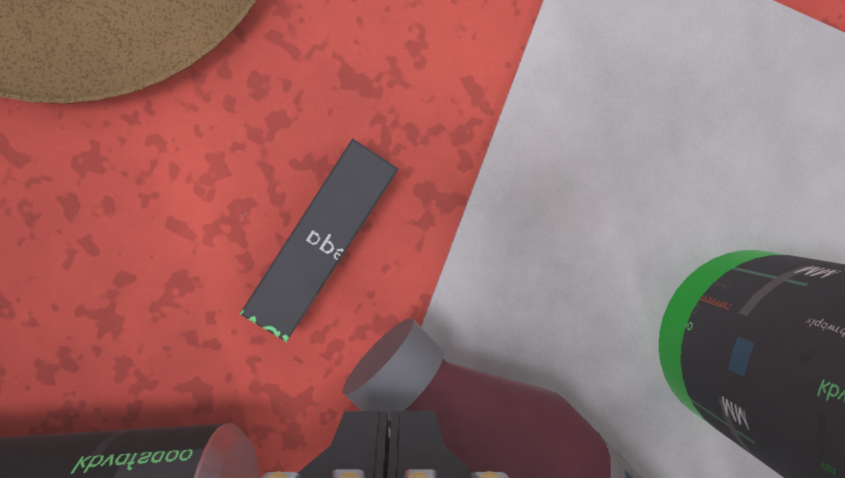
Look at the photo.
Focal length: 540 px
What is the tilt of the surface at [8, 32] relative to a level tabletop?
0 deg
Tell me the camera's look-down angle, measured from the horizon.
83 deg
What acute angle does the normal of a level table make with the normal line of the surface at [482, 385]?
71 deg
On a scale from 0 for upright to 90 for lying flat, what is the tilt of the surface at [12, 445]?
3 deg
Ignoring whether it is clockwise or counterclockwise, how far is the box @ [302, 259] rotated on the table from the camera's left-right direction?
57 deg
